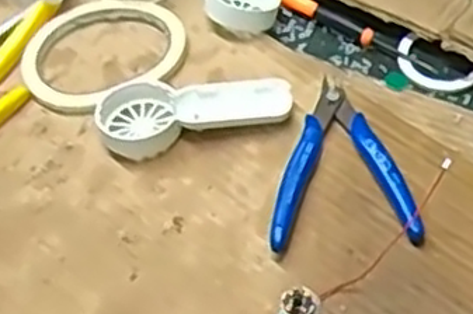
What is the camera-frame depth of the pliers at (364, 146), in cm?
49.6
